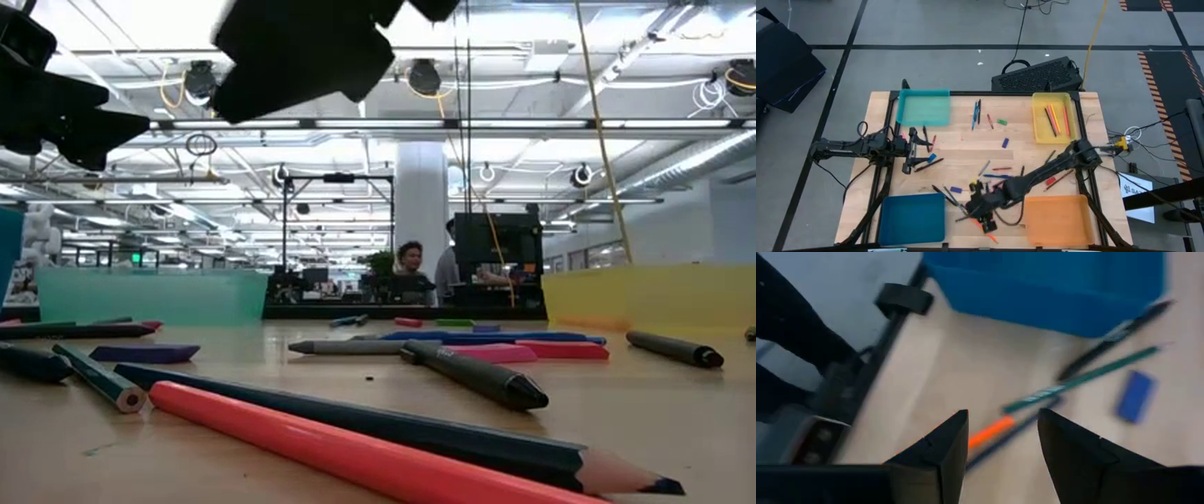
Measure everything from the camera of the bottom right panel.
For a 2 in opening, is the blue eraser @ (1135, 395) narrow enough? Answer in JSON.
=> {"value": true}
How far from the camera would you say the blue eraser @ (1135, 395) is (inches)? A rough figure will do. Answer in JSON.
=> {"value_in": 8}
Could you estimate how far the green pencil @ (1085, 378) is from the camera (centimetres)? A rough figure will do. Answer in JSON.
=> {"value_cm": 21}
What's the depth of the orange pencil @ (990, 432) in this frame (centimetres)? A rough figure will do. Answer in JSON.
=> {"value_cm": 20}
